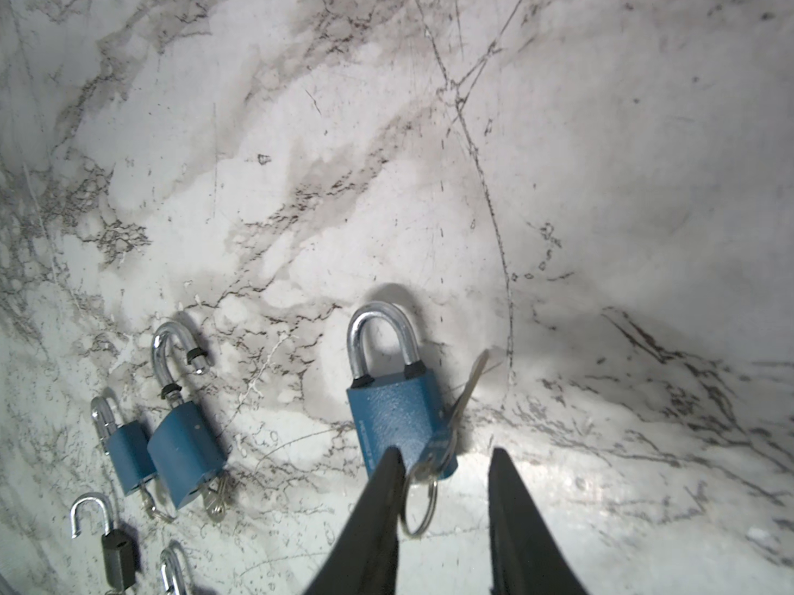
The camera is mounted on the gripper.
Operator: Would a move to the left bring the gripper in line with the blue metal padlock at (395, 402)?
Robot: yes
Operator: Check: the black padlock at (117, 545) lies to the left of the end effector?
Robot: yes
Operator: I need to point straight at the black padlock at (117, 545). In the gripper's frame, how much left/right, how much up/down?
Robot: 23.1cm to the left; 19.6cm down
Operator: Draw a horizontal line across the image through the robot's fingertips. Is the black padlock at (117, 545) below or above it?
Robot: below
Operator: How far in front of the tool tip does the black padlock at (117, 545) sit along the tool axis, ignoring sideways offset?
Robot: 8.6cm
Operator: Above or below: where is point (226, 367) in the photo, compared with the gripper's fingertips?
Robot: above
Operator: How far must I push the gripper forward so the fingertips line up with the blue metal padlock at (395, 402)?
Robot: 3.3cm
